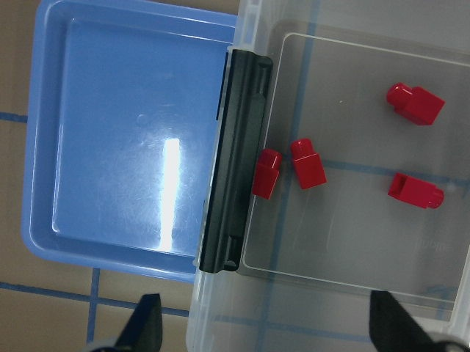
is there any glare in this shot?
yes, there's a bright streak of reflected light on the blue tray.
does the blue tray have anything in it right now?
no, the blue tray looks empty.
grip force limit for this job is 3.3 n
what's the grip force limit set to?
3.3 n
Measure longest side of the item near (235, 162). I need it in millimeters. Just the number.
182
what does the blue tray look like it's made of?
smooth plastic
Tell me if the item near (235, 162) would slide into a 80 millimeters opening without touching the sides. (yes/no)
yes
